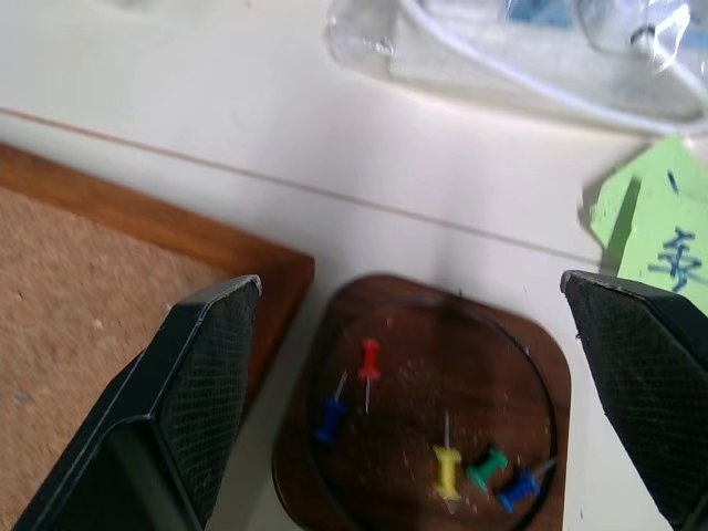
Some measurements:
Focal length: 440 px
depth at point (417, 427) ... 14.3 cm
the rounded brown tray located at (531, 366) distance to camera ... 15.9 cm
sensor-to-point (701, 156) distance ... 22.7 cm
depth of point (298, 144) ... 21.8 cm
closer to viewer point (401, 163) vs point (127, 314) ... point (127, 314)
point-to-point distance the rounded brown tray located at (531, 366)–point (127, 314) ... 14.8 cm
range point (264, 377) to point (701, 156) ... 24.8 cm
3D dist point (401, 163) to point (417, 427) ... 12.9 cm
